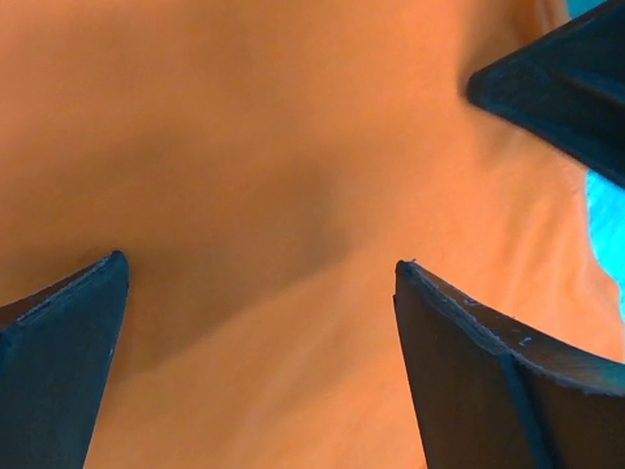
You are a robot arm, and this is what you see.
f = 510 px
From where the camera sits, does the spot at (616, 224) lie nearer than the spot at (171, 467)?
no
Depth to the spot at (142, 467), please. [centimeters]
16.5 centimetres
How much distance separates the camera from the spot at (69, 220)? [centimeters]
14.0 centimetres
